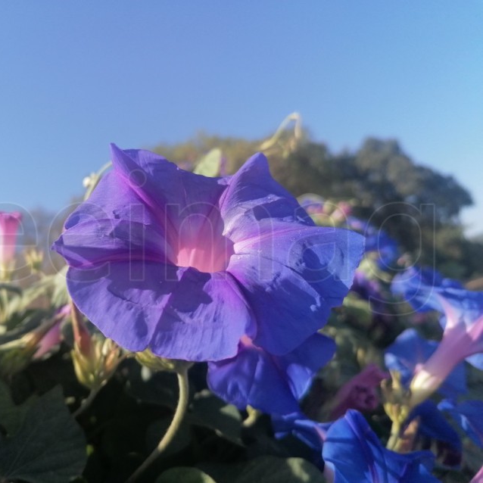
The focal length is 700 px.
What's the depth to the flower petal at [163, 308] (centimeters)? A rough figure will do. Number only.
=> 18
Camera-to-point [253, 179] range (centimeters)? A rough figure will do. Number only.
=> 22
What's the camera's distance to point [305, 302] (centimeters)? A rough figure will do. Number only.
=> 19
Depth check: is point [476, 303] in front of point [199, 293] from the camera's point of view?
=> Nope.
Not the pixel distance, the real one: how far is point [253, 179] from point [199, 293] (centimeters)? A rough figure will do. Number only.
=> 5
